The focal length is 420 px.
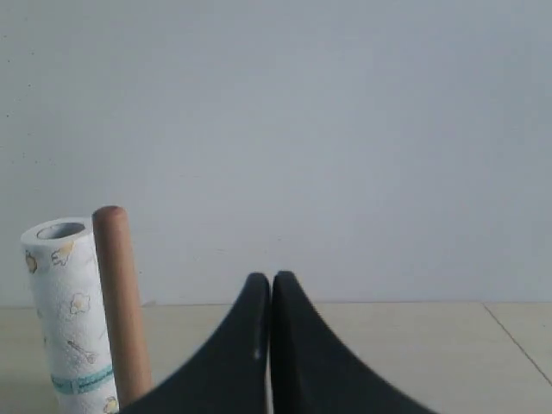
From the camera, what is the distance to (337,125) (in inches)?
26.01

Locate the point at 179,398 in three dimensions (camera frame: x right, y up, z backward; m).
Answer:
(-0.014, -0.030, -0.061)

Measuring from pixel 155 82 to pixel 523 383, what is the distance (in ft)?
2.175

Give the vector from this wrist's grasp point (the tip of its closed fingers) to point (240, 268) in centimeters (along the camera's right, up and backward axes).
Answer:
(-6.0, -10.8, -62.4)

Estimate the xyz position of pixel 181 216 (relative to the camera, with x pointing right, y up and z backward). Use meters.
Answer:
(-0.157, -0.048, -0.716)

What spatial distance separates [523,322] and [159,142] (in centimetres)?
65.0

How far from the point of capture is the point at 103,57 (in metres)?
0.637

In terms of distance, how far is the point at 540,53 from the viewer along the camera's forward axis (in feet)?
2.035

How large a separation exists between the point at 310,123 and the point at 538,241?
1.411 feet

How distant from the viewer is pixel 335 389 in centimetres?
6.5

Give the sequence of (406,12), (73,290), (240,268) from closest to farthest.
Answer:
(73,290), (406,12), (240,268)

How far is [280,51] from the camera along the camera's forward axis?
0.628m

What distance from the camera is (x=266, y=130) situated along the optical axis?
2.185 feet

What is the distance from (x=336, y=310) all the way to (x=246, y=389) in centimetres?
71.2

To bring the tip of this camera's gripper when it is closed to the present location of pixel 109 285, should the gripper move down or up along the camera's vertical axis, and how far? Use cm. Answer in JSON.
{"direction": "down", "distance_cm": 3.9}

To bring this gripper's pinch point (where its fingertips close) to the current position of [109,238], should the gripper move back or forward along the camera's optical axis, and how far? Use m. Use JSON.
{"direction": "forward", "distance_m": 0.186}

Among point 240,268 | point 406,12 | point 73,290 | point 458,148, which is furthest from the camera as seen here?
point 240,268

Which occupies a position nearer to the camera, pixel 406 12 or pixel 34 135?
pixel 406 12

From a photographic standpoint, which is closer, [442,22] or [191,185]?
[442,22]

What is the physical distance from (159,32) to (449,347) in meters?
0.633

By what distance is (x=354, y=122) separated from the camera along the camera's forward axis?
658 millimetres

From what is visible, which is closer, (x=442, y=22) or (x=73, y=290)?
(x=73, y=290)

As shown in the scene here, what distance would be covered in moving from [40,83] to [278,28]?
37.0 centimetres

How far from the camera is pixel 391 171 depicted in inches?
26.86

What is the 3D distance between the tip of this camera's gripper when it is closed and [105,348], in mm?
448

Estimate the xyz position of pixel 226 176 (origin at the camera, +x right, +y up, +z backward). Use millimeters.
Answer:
(-79, 20, -692)

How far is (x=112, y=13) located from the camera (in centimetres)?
61.8
